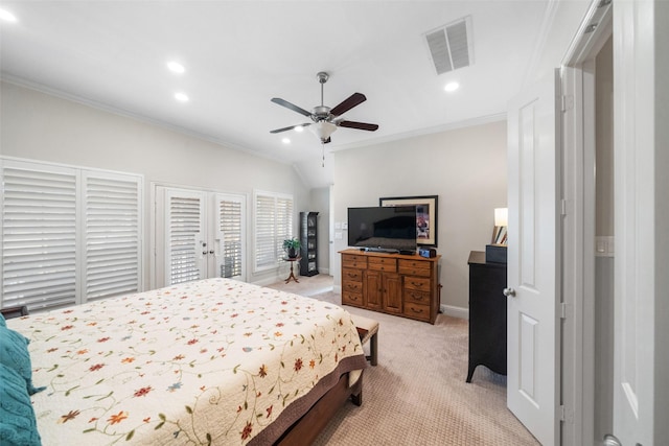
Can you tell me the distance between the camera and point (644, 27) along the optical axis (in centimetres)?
41

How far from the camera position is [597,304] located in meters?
1.26

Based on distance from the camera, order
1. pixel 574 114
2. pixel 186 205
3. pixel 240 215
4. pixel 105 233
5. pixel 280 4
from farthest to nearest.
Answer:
pixel 240 215 → pixel 186 205 → pixel 105 233 → pixel 280 4 → pixel 574 114

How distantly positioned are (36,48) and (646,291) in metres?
3.72

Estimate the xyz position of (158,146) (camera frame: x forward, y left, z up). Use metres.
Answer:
(3.37, 2.51, 1.09)

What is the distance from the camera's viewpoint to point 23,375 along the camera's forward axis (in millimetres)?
892

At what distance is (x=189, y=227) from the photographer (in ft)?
12.2

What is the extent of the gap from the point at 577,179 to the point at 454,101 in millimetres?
1964

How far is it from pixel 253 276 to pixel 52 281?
2.68 meters

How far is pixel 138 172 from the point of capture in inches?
125

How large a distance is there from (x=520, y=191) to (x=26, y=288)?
4.49 m

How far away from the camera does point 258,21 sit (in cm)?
170

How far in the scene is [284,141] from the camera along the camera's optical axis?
163 inches

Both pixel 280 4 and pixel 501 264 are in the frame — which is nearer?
pixel 280 4

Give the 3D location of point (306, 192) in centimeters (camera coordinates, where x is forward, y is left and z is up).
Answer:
(621, 73, 80)

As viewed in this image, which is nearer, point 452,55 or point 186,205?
point 452,55

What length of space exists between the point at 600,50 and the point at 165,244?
4.65m

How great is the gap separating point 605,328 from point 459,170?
8.45ft

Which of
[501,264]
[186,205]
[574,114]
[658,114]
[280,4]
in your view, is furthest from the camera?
[186,205]

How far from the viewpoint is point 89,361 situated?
1.10 meters

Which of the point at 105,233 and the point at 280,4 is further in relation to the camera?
the point at 105,233

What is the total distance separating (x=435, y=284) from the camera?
322 centimetres

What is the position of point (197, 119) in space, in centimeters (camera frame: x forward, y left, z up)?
(329, 191, 144)
